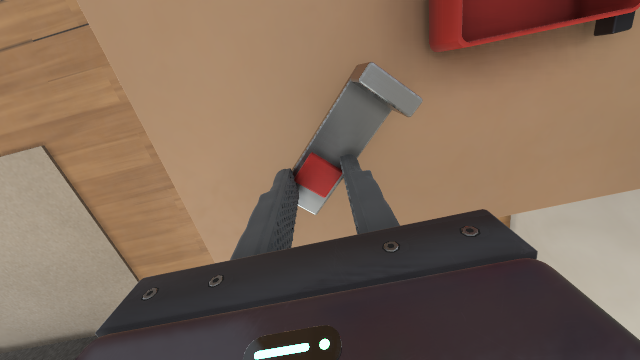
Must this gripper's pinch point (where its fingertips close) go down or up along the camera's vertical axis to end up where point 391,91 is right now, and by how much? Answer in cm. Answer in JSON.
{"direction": "up", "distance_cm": 4.4}

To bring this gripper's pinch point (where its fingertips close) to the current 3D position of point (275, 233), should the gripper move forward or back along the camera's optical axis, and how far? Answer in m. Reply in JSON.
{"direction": "back", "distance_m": 0.075}

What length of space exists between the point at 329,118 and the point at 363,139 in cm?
2.8

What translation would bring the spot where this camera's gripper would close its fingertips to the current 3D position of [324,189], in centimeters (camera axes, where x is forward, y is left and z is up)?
(-0.1, -0.4, -1.0)

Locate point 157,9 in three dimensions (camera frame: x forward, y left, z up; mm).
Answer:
(201, 132, 138)

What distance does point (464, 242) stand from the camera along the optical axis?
2.44 inches

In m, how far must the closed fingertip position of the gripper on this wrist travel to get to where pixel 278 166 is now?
0.08

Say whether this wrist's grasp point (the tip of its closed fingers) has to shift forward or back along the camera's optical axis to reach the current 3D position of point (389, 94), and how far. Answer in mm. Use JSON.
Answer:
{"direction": "back", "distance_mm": 56}

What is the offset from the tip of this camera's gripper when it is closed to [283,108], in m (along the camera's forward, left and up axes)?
(0.047, 0.033, 0.065)

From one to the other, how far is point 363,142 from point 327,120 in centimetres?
3.0

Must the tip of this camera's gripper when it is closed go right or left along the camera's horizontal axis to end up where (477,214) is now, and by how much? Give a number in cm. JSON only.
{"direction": "right", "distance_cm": 4.6}

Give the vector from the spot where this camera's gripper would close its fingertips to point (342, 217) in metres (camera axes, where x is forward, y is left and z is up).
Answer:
(0.095, -0.026, -0.045)

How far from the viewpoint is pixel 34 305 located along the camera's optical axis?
137.9cm

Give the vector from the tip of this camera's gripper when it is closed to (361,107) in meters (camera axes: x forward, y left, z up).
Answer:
(-0.020, -0.029, 0.046)

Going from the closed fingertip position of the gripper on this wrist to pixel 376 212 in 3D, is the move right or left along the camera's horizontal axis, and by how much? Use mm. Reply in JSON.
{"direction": "right", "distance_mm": 24}

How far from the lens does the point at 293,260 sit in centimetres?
7.1

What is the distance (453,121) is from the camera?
0.24 m

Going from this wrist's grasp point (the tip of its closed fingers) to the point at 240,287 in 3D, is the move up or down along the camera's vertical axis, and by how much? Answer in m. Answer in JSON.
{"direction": "down", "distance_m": 0.031}

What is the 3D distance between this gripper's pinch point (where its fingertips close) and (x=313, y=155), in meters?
0.02

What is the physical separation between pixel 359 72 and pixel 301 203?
0.10 meters
